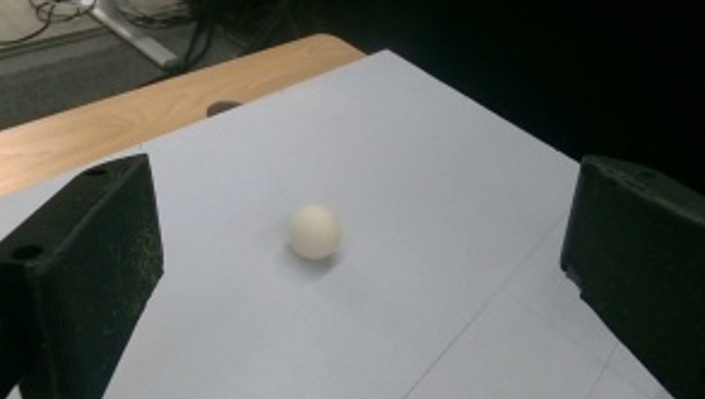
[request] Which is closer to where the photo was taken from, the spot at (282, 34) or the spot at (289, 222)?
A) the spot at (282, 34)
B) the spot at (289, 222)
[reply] B) the spot at (289, 222)
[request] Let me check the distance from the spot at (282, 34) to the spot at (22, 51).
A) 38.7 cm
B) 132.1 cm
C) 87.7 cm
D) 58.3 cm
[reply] C) 87.7 cm
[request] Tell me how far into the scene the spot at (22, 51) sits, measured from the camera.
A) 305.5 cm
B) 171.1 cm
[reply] B) 171.1 cm
